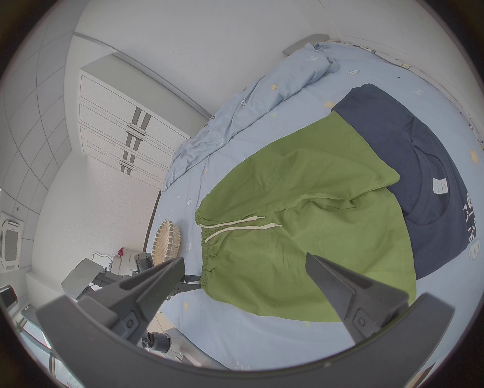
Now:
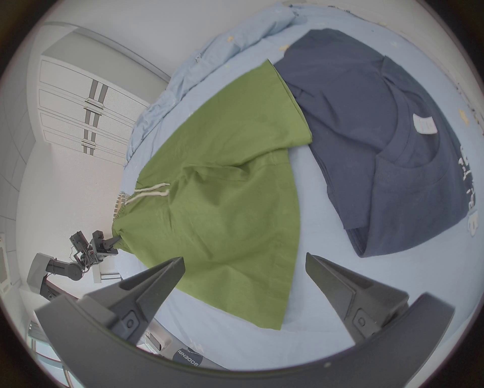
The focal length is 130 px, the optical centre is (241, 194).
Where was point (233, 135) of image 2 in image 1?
[297, 190]
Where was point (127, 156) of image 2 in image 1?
[167, 183]
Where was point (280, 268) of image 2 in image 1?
hidden
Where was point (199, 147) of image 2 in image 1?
[263, 195]
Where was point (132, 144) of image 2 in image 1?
[174, 173]
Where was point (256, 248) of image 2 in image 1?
hidden
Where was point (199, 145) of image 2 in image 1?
[262, 193]
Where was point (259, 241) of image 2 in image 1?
hidden
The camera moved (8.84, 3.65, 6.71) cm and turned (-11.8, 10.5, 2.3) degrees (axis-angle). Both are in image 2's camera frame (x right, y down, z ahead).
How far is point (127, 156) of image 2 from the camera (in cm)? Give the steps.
In image 1: (167, 183)
Lens distortion: too large to triangulate
Estimated depth ≈ 89.8 cm
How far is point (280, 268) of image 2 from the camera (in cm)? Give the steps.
In image 1: hidden, so can't triangulate
Estimated depth ≈ 13.5 cm
